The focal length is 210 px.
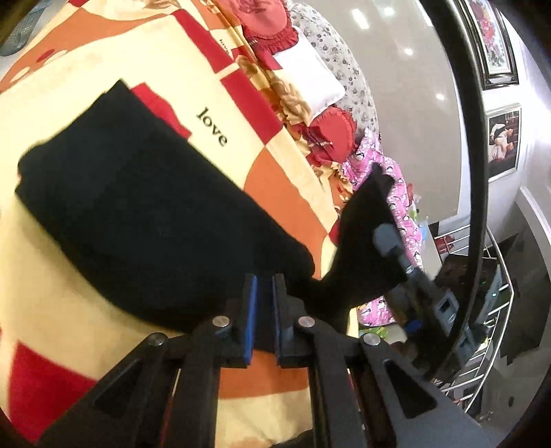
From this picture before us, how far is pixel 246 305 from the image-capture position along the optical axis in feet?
0.300

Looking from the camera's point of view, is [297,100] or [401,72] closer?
[297,100]

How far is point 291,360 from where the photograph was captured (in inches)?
2.57

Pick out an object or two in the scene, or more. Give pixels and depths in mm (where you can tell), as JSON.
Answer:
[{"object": "black pants", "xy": [137, 220], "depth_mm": 106}, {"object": "pink quilt", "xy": [395, 192]}, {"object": "metal rack", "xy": [506, 309]}]

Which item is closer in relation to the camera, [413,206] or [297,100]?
[297,100]

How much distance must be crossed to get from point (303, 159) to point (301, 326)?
32.3 centimetres

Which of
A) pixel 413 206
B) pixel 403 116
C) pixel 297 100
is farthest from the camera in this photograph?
pixel 413 206

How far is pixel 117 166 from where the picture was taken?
0.098 m

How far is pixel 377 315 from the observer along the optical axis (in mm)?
871

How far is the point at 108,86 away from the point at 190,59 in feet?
0.405

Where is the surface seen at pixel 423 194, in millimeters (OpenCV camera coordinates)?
(1463, -288, 1539)

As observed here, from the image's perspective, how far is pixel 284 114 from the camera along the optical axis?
2.339 feet

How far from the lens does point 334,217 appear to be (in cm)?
45.3

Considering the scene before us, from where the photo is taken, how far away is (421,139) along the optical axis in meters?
1.138

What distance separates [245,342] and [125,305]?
0.079m

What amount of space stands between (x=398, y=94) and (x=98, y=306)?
4.971 feet

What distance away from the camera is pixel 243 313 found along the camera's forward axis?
87 mm

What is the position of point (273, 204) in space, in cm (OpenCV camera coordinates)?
(1.4, -3.1, 31.0)
